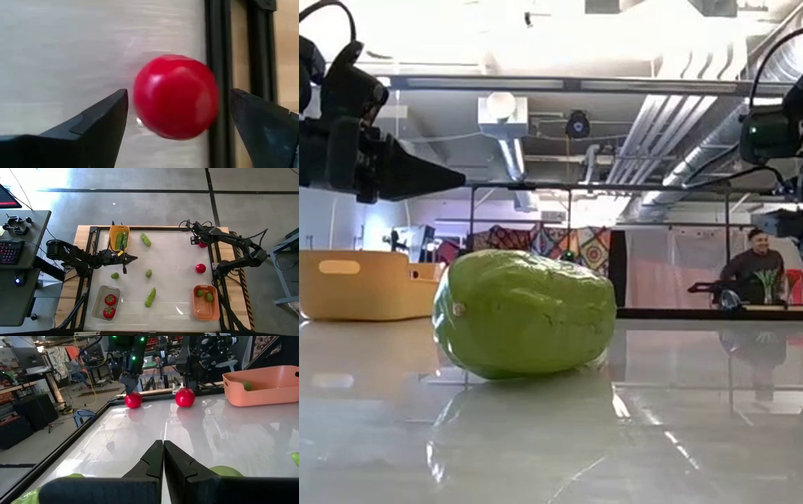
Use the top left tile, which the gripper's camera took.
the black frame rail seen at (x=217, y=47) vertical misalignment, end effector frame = 0.5 centimeters up
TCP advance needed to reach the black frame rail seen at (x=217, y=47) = 9.1 centimeters
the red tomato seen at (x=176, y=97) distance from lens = 13.0 centimeters
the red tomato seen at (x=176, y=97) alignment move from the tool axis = 0.2 centimeters to the left and 1.1 centimeters down
